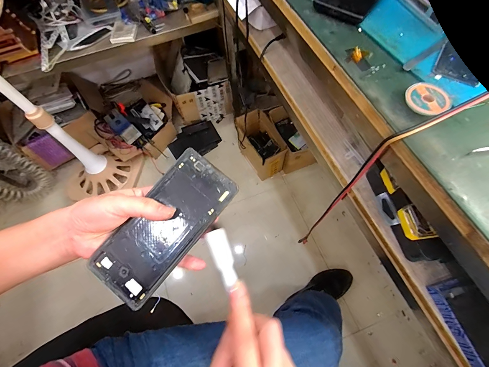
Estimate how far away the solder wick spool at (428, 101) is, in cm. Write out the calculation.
Opposite edges: (404, 94), (451, 106)
Real size ≈ 5.4 cm
Size in pixels = √((451 - 404)² + (106 - 94)²) = 49 px
Focal length ≈ 240 px
Depth = focal length × real size / size in pixels = 240 × 5.4 / 49 = 26.4 cm
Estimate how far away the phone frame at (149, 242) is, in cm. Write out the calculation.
Opposite edges: (217, 168), (110, 289)
Real size ≈ 17.1 cm
Size in pixels = √((217 - 110)² + (289 - 168)²) = 162 px
Depth = focal length × real size / size in pixels = 240 × 17.1 / 162 = 25.3 cm
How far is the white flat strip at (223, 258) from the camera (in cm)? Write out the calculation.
Opposite edges: (211, 227), (235, 284)
Real size ≈ 6.0 cm
Size in pixels = √((235 - 211)² + (284 - 227)²) = 62 px
Depth = focal length × real size / size in pixels = 240 × 6.0 / 62 = 23.2 cm
